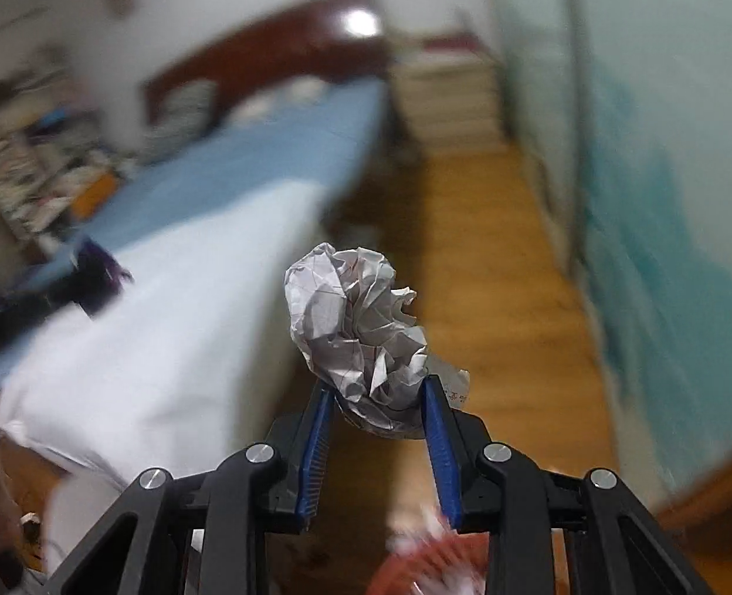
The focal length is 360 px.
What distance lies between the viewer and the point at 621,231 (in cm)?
55.8

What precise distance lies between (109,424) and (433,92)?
1.958 m

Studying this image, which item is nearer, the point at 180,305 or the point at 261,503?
the point at 261,503

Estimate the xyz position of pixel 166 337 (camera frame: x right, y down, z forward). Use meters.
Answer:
(-0.289, 0.057, 0.462)

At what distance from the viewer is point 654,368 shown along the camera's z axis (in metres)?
0.466

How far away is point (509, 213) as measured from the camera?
54.01 inches

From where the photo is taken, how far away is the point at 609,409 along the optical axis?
706 millimetres

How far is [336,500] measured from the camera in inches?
29.96

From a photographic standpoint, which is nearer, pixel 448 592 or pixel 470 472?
pixel 470 472

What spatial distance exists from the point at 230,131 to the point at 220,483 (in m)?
2.231

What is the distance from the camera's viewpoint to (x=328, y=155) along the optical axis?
94.5 centimetres

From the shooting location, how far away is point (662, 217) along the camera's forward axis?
0.383 m

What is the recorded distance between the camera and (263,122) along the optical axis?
65.78 inches

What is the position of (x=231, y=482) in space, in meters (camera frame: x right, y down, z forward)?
(-0.032, 0.044, 0.073)

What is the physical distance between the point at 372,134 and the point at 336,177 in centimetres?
42.0

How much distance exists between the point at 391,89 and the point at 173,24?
1.833 meters

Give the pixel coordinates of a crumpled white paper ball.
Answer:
(356,330)

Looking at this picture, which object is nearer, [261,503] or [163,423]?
[261,503]
